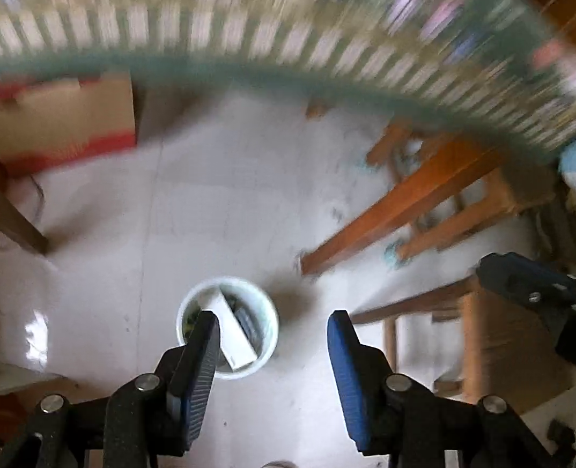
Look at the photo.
Guess how far the spot at pixel (356, 179) is from the lens. -> 99.2 cm from the camera.
Estimate depth: the spot at pixel (215, 257). -> Around 77.3 cm.
I wonder if the spot at pixel (334, 147) is further away from the camera than the spot at pixel (311, 359). -> yes
